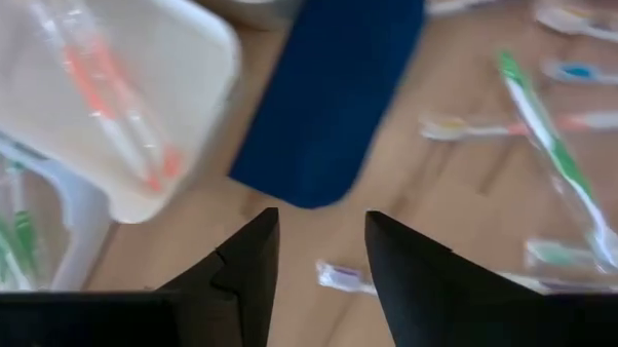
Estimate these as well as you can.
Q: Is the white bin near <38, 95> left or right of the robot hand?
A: left
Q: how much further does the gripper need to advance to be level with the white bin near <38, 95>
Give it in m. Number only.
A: 0.168
